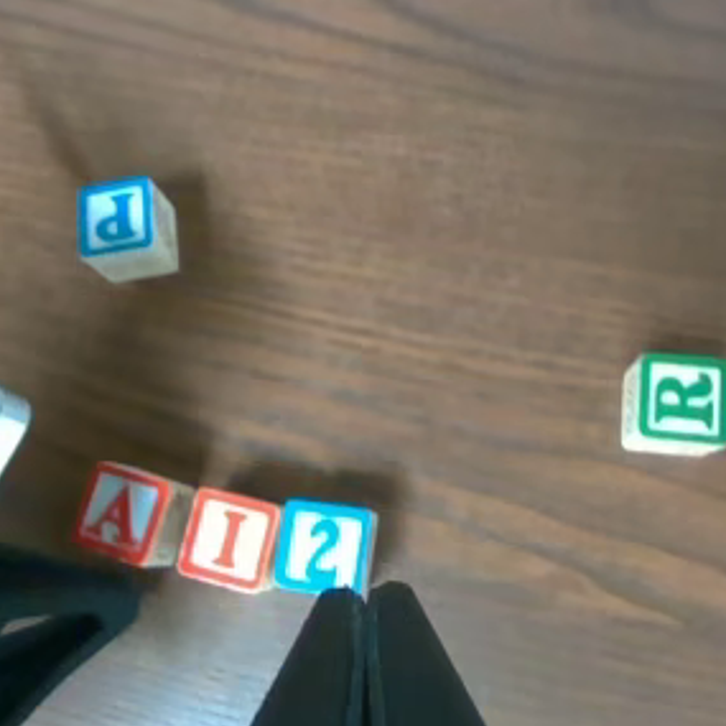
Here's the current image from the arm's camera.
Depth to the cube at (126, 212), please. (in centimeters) 31.5
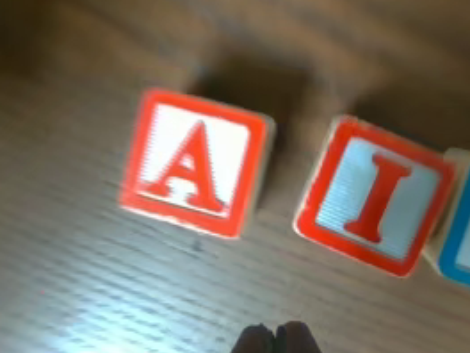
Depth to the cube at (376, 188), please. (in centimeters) 13.3
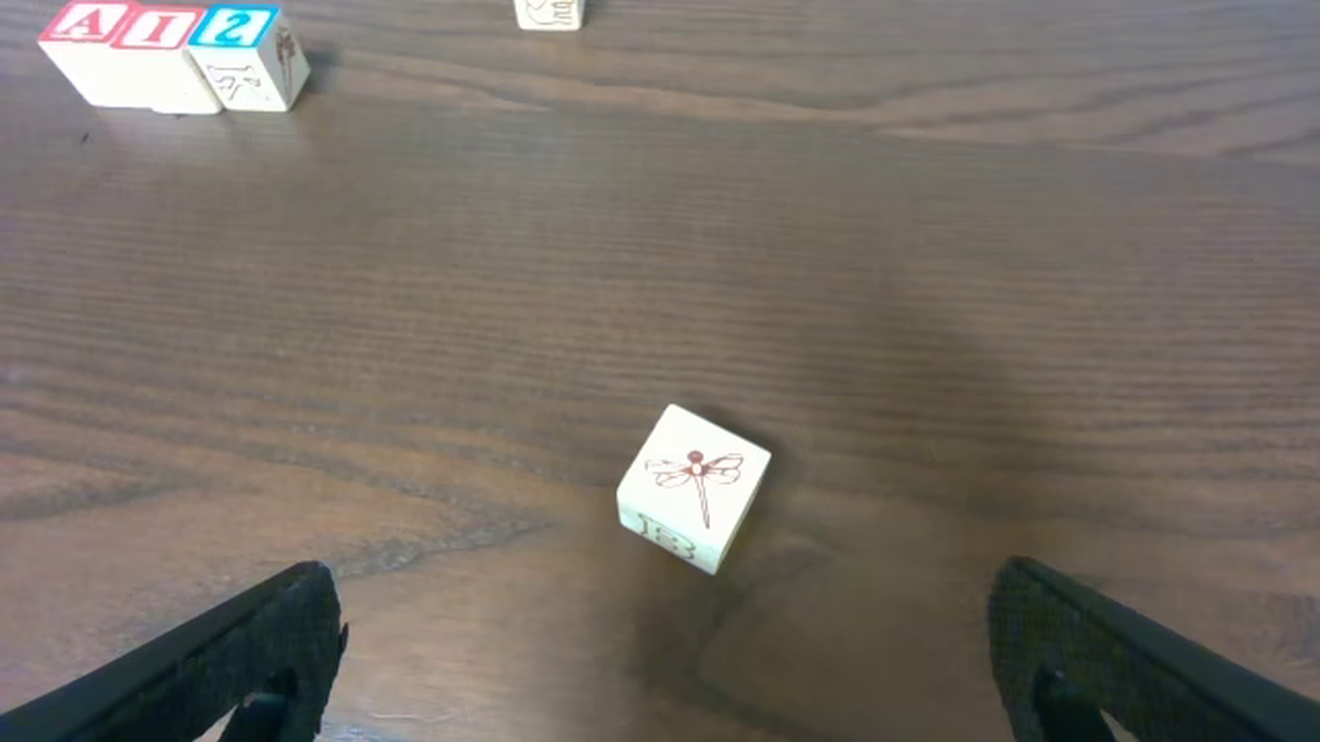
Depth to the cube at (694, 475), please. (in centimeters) 17.2
